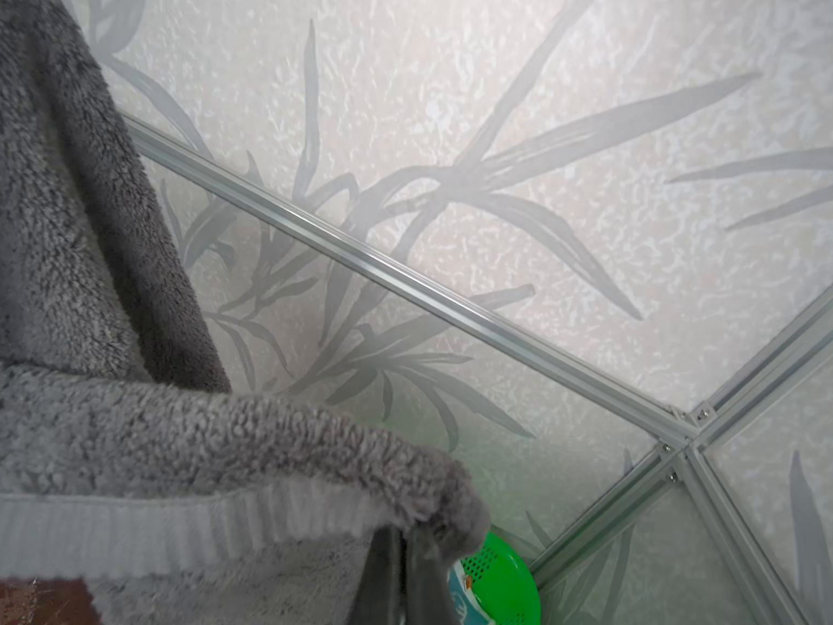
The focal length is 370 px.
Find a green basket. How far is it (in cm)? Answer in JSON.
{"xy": [503, 583], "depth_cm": 56.8}
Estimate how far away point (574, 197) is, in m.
0.427
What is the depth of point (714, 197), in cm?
39.2
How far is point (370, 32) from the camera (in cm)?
41.5
